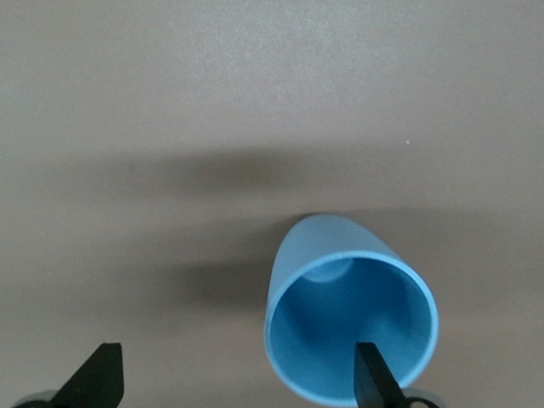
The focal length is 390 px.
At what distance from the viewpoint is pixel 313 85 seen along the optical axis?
0.250 m

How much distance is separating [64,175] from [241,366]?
0.193 metres

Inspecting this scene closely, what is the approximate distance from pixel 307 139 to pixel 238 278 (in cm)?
11.1

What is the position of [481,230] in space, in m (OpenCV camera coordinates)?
(0.148, 0.019, 0.278)

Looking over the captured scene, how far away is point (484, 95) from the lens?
253 millimetres

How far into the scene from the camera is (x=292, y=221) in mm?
274

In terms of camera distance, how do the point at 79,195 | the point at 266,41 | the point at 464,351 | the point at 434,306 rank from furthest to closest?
the point at 464,351
the point at 79,195
the point at 266,41
the point at 434,306

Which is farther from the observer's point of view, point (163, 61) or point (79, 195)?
point (79, 195)

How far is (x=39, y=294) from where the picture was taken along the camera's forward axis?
0.944ft

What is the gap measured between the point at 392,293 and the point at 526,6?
7.56 inches

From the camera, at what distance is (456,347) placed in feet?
0.995

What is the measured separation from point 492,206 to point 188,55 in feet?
0.747

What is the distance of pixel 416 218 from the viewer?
0.902 ft

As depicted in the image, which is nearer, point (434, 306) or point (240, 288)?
point (434, 306)

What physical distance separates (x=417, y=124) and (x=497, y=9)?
81 mm

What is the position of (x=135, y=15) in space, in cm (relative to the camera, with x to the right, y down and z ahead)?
(-8.4, -11.6, 23.8)

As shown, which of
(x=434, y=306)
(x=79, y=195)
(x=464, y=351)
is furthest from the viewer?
(x=464, y=351)

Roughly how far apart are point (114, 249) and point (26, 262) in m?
0.067

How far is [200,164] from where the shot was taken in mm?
263

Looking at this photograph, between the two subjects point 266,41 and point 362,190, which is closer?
point 266,41

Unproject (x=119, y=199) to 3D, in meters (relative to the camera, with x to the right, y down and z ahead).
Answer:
(-0.106, -0.003, 0.269)

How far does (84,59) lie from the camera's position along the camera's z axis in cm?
24.4

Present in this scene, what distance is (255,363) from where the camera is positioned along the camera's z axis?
0.306m
